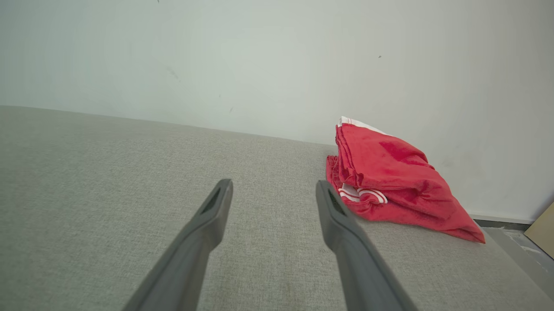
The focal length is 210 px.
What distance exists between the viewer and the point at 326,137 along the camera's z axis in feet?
2.117

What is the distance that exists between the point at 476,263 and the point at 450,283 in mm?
61

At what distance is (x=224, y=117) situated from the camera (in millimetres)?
628

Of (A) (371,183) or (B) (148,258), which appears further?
(A) (371,183)

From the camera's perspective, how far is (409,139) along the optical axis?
644 millimetres

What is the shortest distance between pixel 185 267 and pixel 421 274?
0.806ft

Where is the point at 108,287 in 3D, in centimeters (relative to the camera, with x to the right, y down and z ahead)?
(-12.8, 9.1, 16.2)

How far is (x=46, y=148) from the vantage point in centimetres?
31.4

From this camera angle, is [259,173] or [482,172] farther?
[482,172]

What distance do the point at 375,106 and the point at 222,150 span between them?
47.8cm

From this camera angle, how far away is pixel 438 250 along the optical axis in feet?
0.790

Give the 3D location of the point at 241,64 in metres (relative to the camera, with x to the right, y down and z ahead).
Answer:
(-0.082, -0.286, 0.563)

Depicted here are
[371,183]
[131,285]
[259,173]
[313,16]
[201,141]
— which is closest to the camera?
[131,285]

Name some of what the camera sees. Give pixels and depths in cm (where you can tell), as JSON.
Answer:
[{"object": "tan board", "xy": [541, 229]}, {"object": "garment", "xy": [389, 182], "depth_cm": 25.0}]

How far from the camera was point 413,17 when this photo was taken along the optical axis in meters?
0.505

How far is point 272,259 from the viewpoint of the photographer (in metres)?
0.198

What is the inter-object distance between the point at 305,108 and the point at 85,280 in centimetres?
57.4

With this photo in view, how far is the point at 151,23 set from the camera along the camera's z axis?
0.524m
